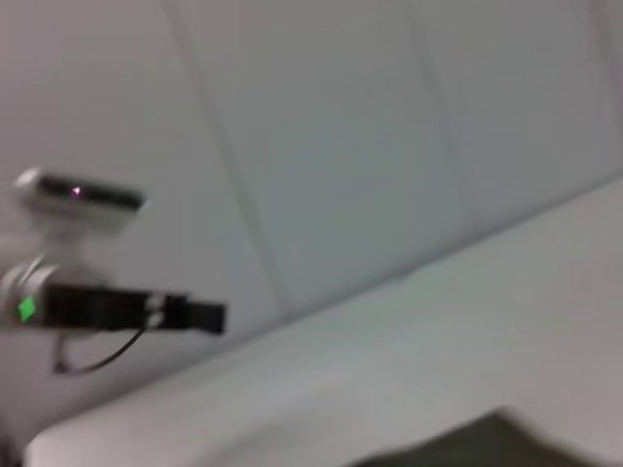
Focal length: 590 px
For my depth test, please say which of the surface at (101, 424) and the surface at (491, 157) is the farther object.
the surface at (491, 157)

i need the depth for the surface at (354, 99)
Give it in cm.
approx. 94.9 cm

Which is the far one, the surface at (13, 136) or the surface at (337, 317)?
the surface at (337, 317)

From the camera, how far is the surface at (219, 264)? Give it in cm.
approx. 88.4 cm

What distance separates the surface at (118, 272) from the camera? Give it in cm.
approx. 83.2 cm

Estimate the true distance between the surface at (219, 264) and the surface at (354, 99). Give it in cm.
approx. 34.0 cm

